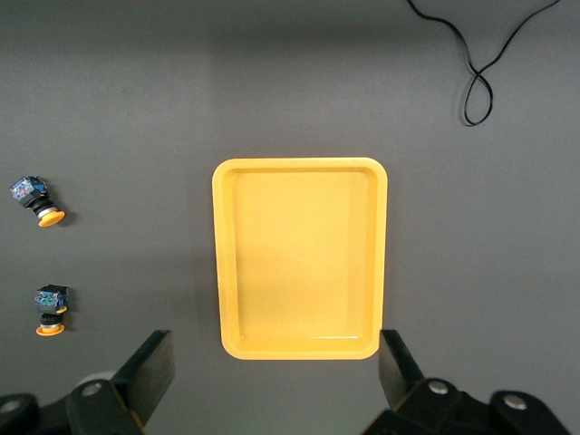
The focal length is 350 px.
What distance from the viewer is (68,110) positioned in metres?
0.545

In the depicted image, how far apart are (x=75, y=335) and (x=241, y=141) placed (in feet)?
1.496

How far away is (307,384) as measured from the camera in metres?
0.623

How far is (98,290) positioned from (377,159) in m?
0.517

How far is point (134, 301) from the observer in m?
0.603

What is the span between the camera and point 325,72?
521 mm

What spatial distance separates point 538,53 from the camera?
0.506 meters

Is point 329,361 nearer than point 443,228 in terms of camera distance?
No

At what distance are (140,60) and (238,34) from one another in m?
0.155

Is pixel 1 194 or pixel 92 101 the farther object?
pixel 1 194

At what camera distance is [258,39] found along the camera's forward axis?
1.689 ft

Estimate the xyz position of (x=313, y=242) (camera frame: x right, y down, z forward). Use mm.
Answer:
(33, 38, 569)

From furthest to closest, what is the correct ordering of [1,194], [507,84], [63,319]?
[63,319] → [1,194] → [507,84]

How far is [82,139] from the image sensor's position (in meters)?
0.553

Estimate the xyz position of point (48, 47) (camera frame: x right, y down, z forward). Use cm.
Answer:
(-37.0, -26.0, 52.7)

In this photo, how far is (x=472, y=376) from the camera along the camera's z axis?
0.609m

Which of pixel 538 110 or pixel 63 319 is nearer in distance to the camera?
pixel 538 110

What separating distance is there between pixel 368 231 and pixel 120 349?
1.579ft

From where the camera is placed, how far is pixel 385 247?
568 millimetres

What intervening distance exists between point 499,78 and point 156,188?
21.73 inches

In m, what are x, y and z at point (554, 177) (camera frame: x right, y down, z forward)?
(0.406, -0.065, 0.538)

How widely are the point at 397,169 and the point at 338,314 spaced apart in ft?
0.845

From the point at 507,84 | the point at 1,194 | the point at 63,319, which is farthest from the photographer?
the point at 63,319
